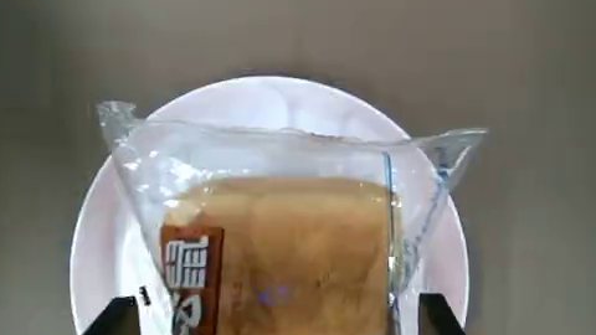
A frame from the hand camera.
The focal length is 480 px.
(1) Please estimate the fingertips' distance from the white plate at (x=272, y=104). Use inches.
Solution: 4.1
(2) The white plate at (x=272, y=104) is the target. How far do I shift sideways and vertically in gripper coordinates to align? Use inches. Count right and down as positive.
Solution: (-0.4, -2.3)
